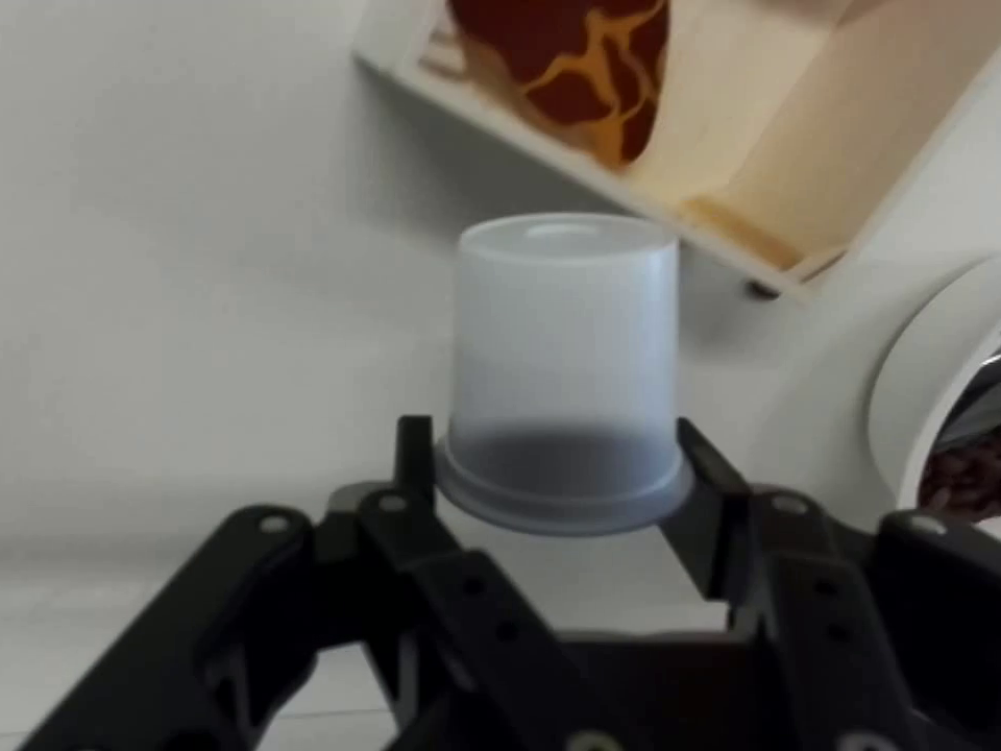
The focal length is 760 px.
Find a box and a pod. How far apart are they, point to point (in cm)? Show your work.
Box: at (864, 116), depth ~ 20.6 cm
Pod: at (565, 334), depth ~ 13.7 cm
Difference in the image plane ~ 11.4 cm
Depth difference = 20.6 - 13.7 = 6.9 cm
Straight-line distance = sqrt(difference in the image plane**2 + depth difference**2) = sqrt(11.4**2 + 6.9**2) = 13.3 cm
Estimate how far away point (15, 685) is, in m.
0.285
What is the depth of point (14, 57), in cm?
19.6
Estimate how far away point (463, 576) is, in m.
0.098
